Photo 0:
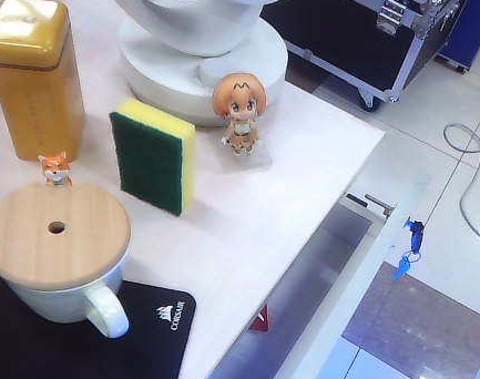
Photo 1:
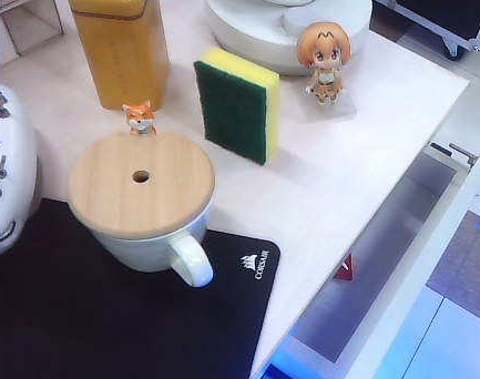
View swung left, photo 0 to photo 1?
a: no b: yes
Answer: b
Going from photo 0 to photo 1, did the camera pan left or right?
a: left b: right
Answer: a
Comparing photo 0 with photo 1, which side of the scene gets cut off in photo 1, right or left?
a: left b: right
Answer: b
